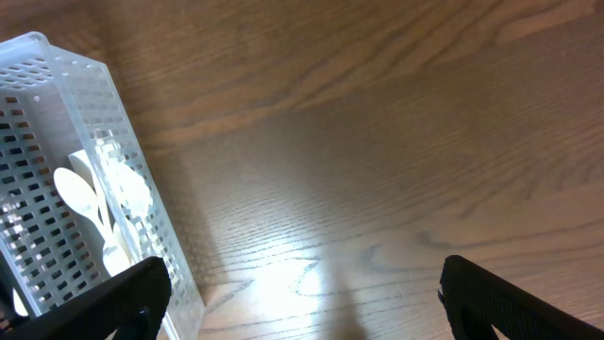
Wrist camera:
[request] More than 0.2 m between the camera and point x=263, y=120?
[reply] yep
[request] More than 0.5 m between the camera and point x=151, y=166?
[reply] nope
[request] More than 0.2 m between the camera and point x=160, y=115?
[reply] yep
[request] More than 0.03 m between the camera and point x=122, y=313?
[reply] yep
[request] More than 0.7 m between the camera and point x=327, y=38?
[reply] nope
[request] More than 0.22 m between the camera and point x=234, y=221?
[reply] yep
